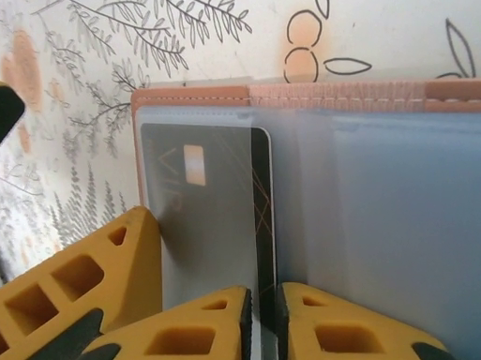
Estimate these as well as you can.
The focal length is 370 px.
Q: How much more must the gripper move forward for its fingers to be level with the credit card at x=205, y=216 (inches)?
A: 0.8 in
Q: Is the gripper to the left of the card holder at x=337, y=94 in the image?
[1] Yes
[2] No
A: [1]
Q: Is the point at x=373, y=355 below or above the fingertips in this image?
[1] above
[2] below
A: [2]
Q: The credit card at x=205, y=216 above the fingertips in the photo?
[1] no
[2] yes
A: [2]
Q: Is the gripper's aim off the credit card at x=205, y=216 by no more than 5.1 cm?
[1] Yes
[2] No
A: [1]
